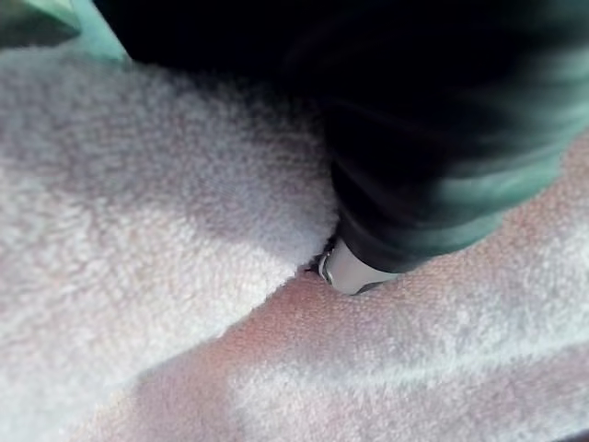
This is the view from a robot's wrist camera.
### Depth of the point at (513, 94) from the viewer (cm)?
approximately 4.3 cm

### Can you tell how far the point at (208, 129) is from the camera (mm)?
approximately 75 mm

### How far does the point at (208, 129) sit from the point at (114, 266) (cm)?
approximately 4.5 cm

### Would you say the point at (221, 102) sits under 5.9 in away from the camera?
yes

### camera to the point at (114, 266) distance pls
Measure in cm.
approximately 7.5 cm

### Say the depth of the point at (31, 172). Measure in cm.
approximately 6.3 cm

